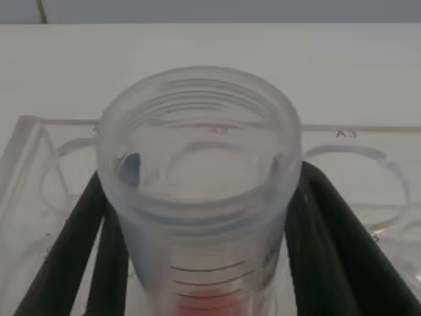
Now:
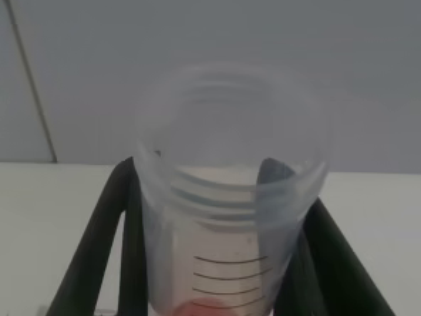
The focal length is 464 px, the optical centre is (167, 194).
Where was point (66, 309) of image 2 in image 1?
on the gripper
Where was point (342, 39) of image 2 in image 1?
out of view
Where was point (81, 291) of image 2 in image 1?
on the gripper
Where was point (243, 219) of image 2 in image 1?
moved
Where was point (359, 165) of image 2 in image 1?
[412, 18]
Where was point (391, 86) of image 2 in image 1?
out of view
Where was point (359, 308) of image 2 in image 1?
on the gripper
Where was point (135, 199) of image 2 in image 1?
on the gripper
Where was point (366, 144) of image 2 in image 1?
out of view
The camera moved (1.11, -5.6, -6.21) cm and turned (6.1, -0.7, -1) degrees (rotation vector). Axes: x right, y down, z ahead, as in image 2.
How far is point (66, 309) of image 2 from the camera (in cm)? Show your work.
In image 1: it moves with the camera, so can't triangulate
Depth ≈ 7.8 cm
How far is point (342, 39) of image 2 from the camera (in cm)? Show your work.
In image 1: out of view, so can't triangulate
Depth ≈ 29.5 cm
